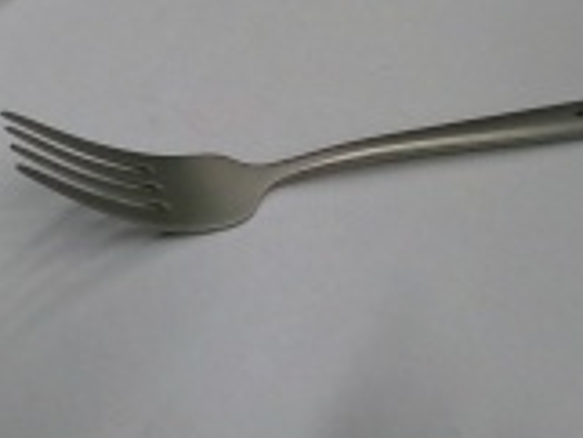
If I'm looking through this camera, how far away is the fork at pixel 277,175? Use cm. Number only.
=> 19.4
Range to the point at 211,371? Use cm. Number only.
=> 15.7
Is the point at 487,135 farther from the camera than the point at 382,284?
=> Yes.
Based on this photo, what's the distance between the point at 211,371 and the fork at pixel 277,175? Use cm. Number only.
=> 5.6
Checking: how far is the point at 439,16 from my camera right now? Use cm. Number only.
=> 25.8
